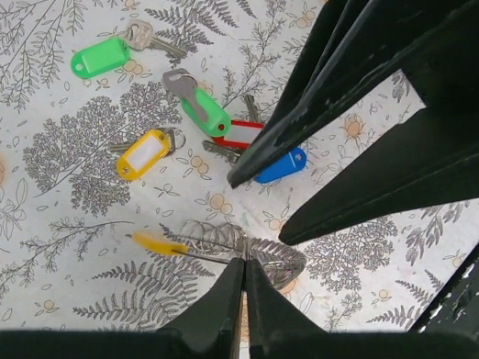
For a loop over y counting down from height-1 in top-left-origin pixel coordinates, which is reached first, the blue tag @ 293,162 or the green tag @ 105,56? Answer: the blue tag
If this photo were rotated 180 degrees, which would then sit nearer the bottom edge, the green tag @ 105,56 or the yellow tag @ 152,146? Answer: the green tag
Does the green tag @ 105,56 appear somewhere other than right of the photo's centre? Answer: yes
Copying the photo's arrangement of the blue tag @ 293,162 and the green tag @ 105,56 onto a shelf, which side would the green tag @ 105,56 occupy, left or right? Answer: left
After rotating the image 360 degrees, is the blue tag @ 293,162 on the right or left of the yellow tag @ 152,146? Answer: right
